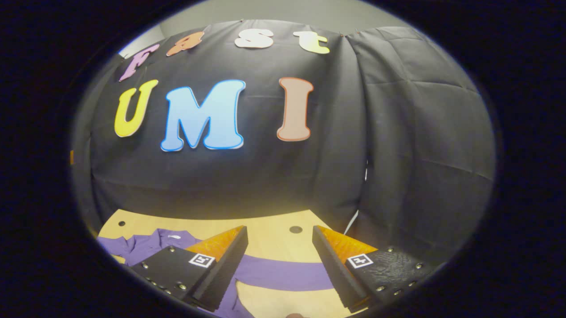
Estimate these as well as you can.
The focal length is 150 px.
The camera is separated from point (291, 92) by 56.5 cm.
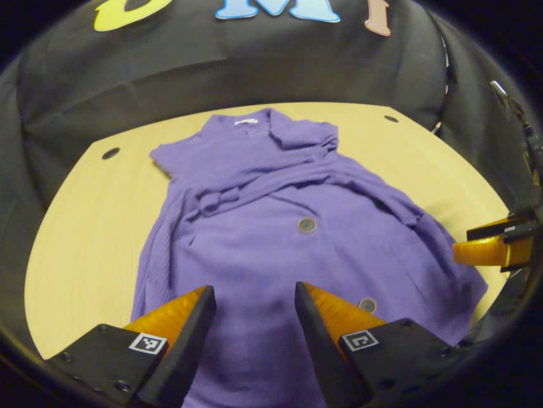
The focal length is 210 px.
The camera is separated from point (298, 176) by 27.9 cm.
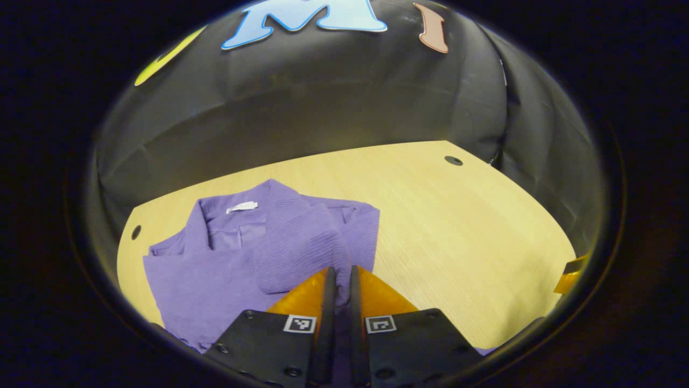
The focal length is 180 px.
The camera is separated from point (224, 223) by 21.9 cm.
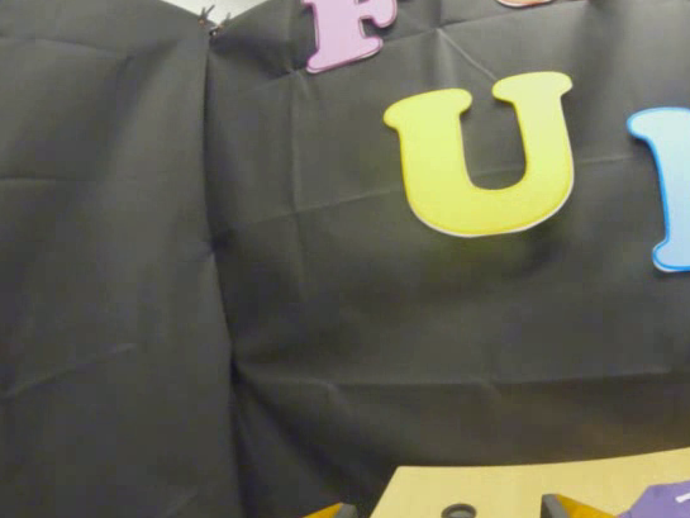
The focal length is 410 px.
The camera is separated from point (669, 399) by 49.0 cm.
